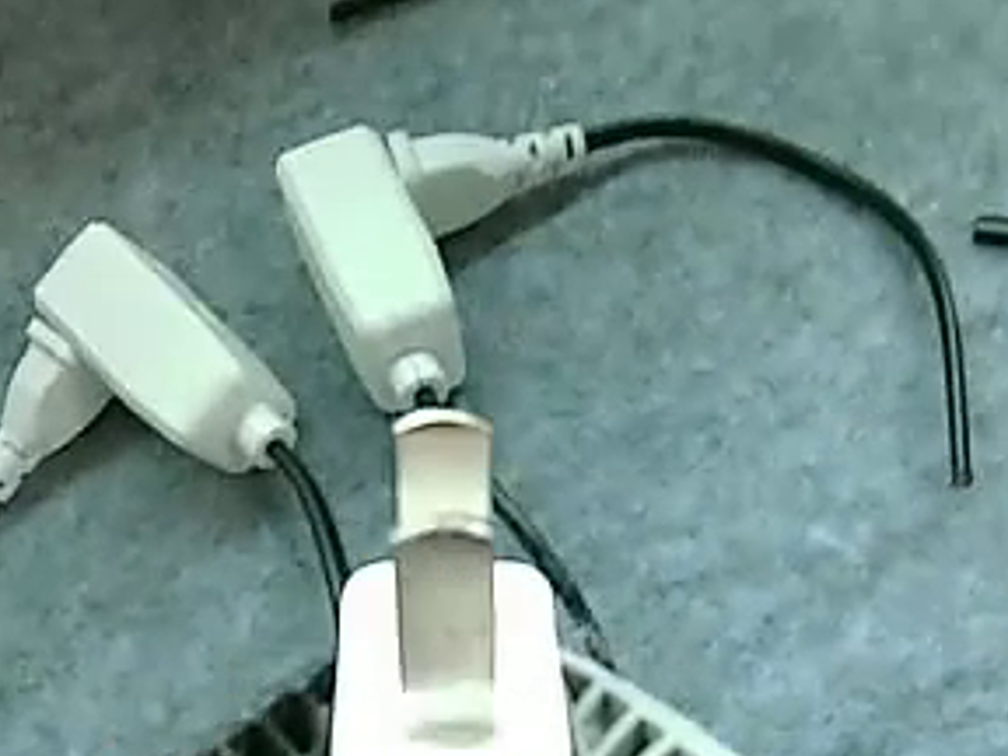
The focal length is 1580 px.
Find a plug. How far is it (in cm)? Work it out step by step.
Position in the image: (117, 309)
Opposite edges: (63, 256), (269, 461)
Size in the image = √((269 - 63)² + (461 - 256)²) = 291 px
Real size ≈ 5.5 cm
Depth = focal length · real size / size in the image = 1580 · 5.5 / 291 = 29.9 cm
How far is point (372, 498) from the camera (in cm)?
29.7
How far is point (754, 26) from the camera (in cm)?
32.4
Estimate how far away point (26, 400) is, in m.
0.298
